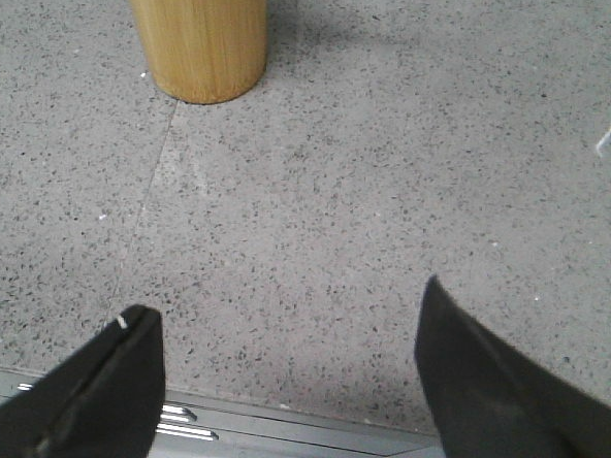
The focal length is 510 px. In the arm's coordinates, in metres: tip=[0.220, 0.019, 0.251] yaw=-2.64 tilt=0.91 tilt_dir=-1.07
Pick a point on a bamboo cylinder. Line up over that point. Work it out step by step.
Bamboo cylinder: pixel (199, 11)
Where the gripper would land: (292, 427)
Gap right in the picture ~ -0.044 m
Gap up in the picture ~ 0.193 m
Picture right, in the arm's axes = (cos(yaw), sin(yaw)) = (cos(-2.64), sin(-2.64)) = (-0.877, -0.481)
Picture up, in the arm's axes = (-sin(yaw), cos(yaw)) = (0.481, -0.877)
Move = gap right * picture right + gap up * picture up = -0.044 * (-0.877, -0.481) + 0.193 * (0.481, -0.877) = (0.131, -0.148) m
New position = tip + move = (0.220, 0.019) + (0.131, -0.148) = (0.351, -0.129) m
Length of the move = sqrt(0.131**2 + (-0.148)**2) = 0.198 m
Lined up before moving (within 0.02 m)? 0.198 >= 0.02, so no
